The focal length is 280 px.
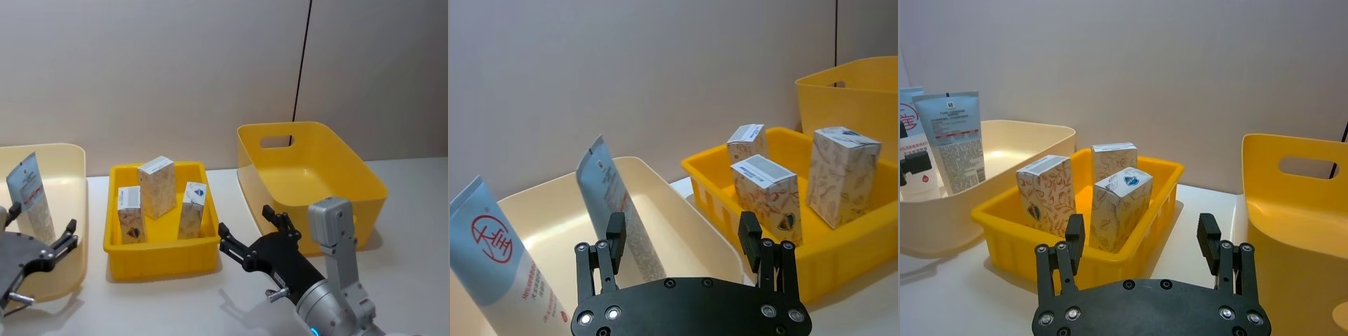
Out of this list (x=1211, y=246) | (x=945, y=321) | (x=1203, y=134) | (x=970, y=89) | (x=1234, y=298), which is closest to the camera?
(x=1234, y=298)

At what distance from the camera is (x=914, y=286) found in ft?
0.935

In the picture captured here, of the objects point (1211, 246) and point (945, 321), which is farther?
point (945, 321)

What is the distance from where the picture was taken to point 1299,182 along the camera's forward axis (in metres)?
0.422

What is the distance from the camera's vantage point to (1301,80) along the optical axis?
0.396 meters

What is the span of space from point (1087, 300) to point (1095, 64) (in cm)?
46.7

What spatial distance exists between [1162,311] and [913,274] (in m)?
0.319

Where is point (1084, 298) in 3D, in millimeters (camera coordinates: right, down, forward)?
(-17, 55, 115)

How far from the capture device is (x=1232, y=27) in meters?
0.405

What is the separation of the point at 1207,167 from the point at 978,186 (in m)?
0.365

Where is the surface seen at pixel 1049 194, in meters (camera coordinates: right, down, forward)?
(-0.087, 0.030, 0.316)

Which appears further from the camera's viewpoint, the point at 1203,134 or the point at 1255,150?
the point at 1203,134

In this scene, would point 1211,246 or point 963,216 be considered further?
point 963,216

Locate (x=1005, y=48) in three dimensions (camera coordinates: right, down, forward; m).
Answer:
(-0.252, -0.251, 0.574)

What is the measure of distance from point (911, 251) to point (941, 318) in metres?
0.125

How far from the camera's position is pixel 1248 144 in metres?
0.420

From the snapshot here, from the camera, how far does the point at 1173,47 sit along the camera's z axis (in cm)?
44.6

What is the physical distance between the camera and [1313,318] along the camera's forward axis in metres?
0.189

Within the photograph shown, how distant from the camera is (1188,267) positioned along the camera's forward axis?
0.323 meters

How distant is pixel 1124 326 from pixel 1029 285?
21.9 centimetres

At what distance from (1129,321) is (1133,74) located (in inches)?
17.46

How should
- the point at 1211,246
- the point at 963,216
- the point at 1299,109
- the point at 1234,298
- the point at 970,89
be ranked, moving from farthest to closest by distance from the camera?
1. the point at 970,89
2. the point at 1299,109
3. the point at 963,216
4. the point at 1211,246
5. the point at 1234,298

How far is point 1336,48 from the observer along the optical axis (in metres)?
0.368
